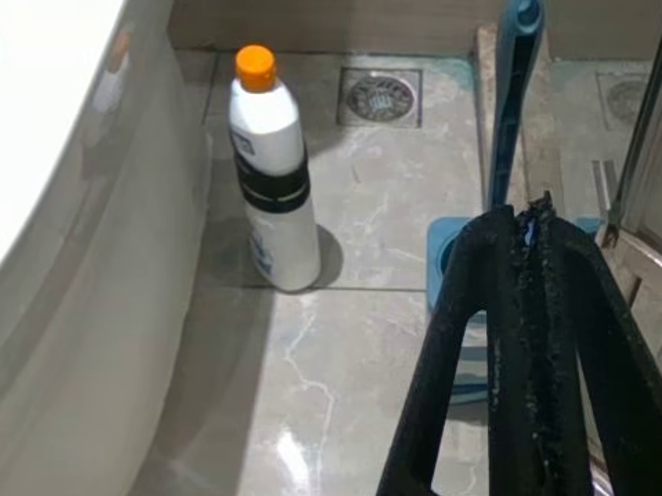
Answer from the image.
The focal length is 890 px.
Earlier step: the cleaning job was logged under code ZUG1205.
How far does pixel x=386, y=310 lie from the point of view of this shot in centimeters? 88.4cm.
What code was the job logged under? ZUG1205
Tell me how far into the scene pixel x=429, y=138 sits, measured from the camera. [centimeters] 101.5cm.
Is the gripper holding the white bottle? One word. No
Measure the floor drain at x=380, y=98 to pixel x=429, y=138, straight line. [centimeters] 9.8cm.
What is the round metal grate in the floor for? It lets water drain away from the floor.
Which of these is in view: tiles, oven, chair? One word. Tiles
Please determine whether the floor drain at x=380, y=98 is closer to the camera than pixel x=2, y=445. No.
